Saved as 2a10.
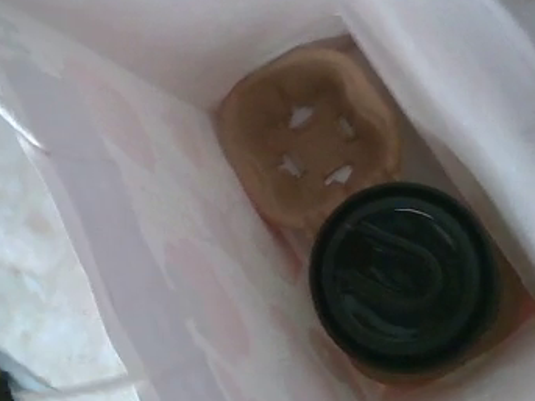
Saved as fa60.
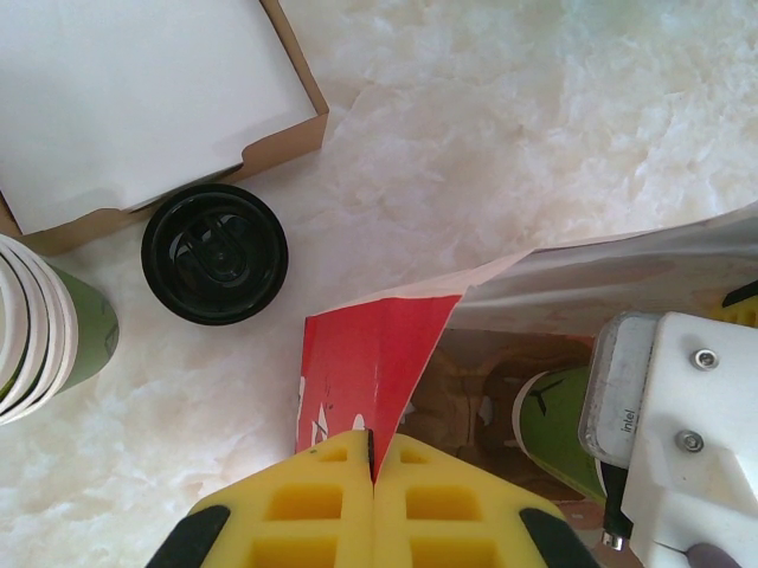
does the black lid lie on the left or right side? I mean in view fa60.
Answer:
left
